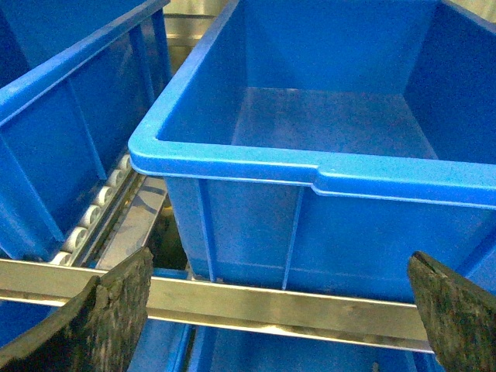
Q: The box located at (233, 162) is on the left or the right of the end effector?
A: Left
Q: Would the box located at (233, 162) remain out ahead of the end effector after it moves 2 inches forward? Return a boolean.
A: True
